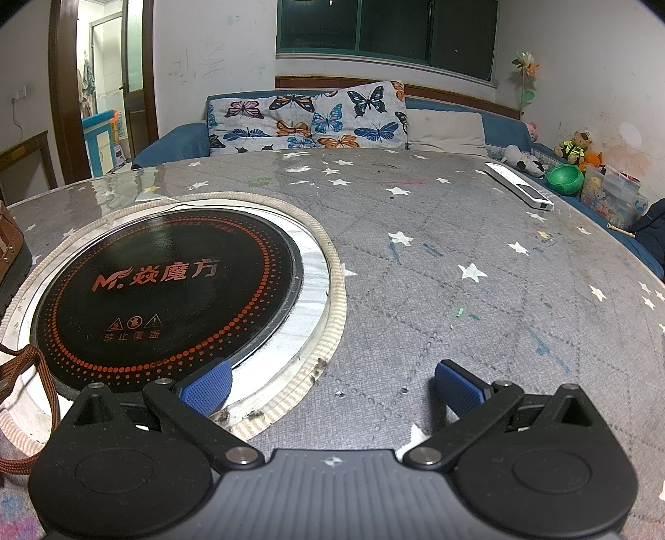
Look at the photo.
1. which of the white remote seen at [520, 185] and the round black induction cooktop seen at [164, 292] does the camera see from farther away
The white remote.
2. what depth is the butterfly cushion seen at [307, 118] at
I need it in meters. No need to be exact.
1.61 m.
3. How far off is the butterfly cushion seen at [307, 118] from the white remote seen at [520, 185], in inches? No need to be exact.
58 in.
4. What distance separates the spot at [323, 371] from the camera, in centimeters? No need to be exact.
15 cm.
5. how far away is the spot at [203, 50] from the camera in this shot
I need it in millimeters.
1450 mm.
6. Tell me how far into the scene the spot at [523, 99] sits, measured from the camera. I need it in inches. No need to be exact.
81 in.
